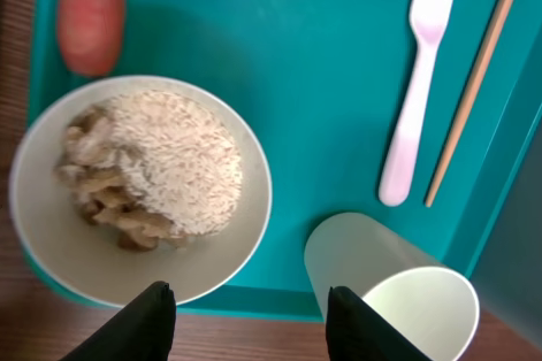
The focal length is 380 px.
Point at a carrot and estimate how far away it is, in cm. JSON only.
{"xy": [91, 13], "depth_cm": 16.5}
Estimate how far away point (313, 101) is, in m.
0.226
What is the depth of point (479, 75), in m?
0.234
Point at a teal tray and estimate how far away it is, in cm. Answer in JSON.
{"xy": [282, 33], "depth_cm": 21.0}
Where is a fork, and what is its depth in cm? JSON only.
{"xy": [430, 6], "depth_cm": 21.3}
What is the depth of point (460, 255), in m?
0.277
